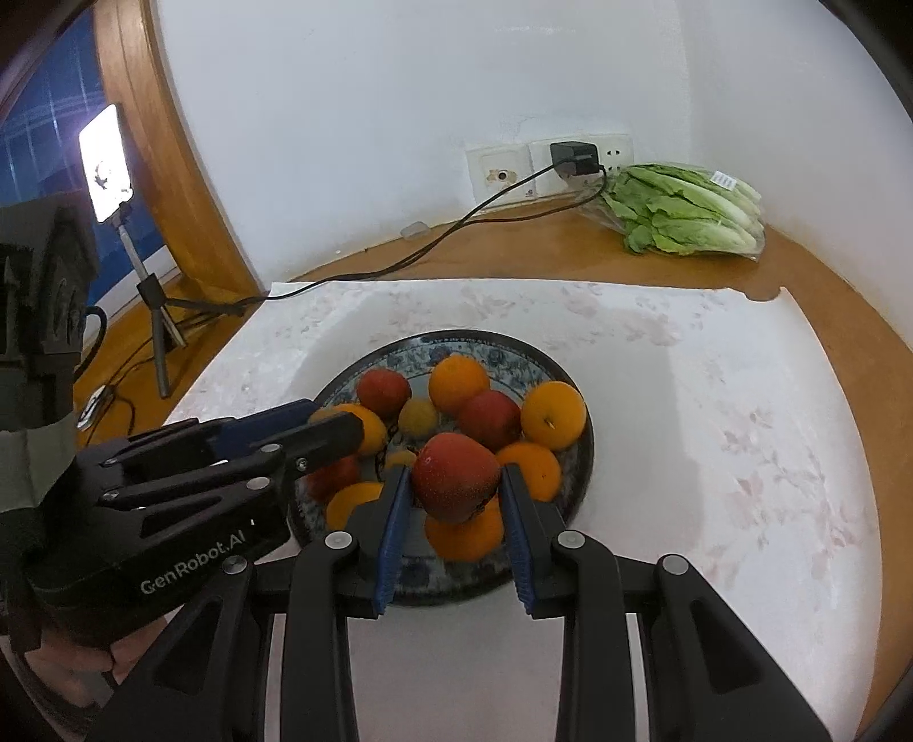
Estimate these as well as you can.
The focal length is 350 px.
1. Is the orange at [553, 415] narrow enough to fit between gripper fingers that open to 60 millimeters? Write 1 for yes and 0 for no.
1
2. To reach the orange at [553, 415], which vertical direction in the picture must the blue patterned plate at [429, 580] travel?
up
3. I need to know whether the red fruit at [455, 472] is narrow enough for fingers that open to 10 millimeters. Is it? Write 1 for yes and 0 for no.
0
